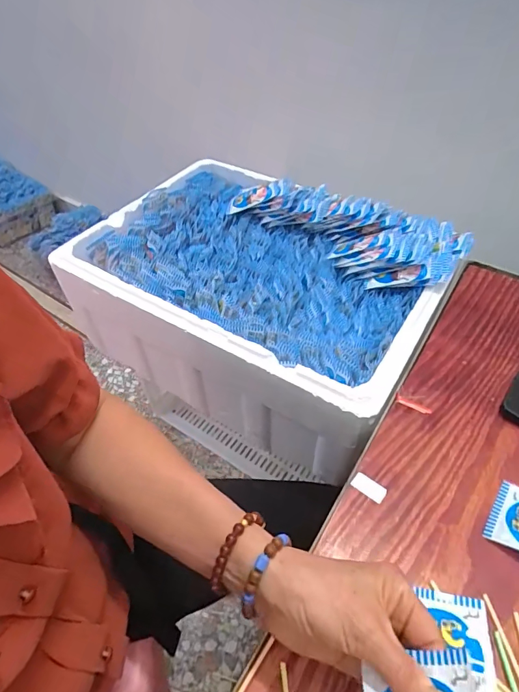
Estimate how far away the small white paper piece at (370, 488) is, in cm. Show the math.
Endpoints: (353, 477), (384, 498)
Real size ≈ 3.8 cm
Size in the image = √((384 - 353)² + (498 - 477)²) = 37 px
Focal length ≈ 400 px
Depth = focal length × real size / size in the image = 400 × 3.8 / 37 = 41.1 cm
